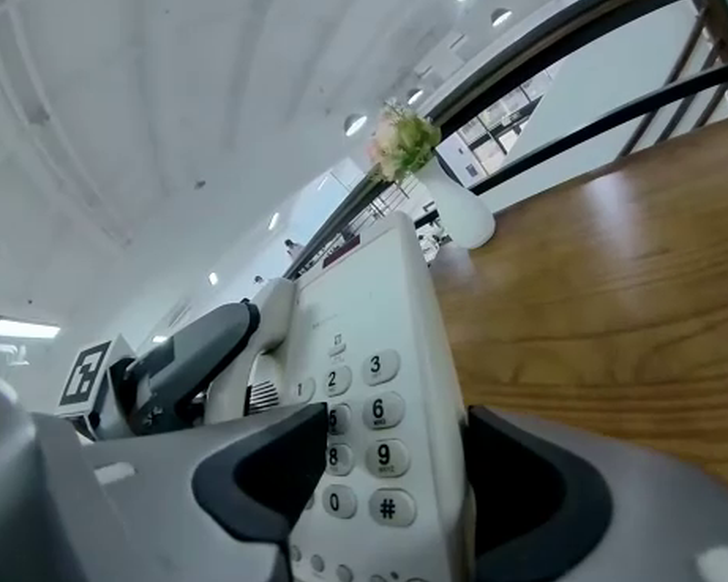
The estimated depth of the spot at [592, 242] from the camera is 0.258 metres.
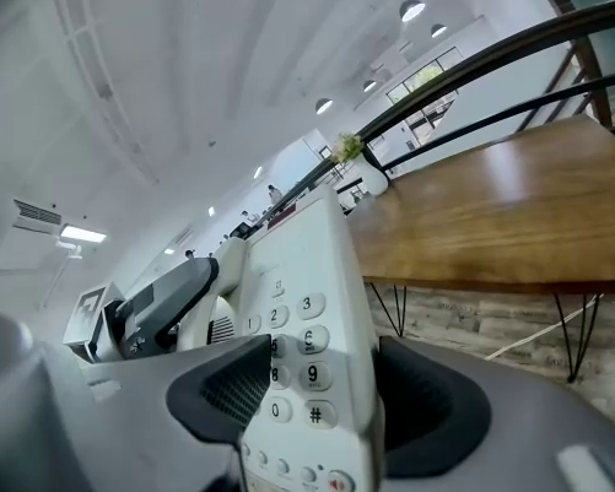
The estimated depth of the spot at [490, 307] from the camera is 0.707 metres.
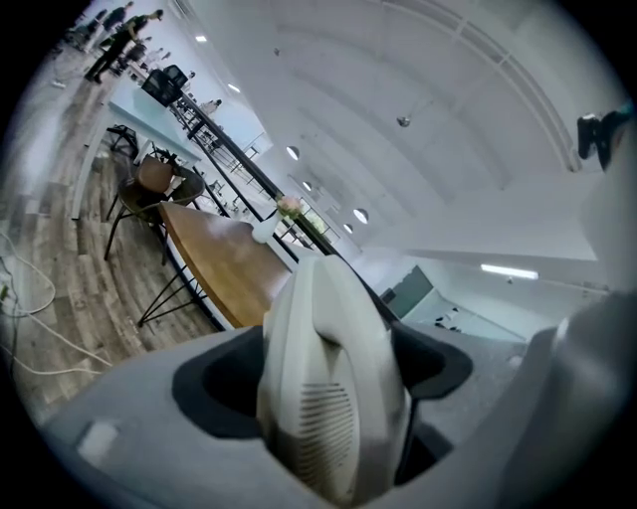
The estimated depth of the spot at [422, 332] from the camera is 0.066 metres.
